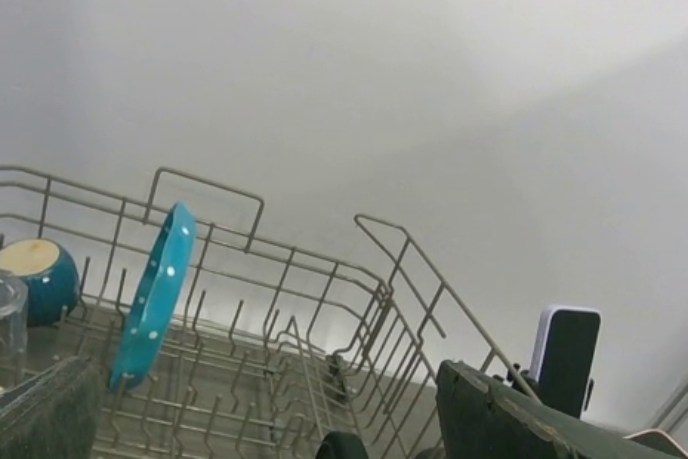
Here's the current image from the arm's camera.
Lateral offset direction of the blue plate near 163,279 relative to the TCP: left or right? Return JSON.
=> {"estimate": "left"}
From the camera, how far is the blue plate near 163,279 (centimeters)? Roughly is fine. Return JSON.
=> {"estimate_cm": 49}
